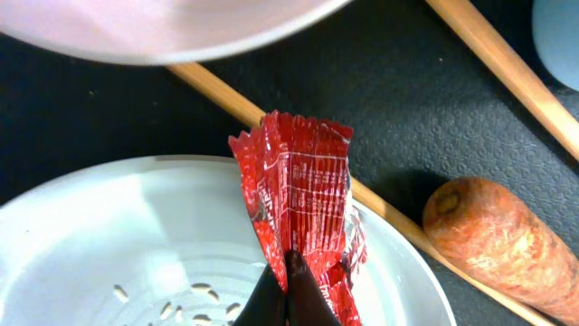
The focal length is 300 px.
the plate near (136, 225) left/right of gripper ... Left
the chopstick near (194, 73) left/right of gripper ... Left
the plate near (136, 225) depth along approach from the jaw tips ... 1.3 centimetres
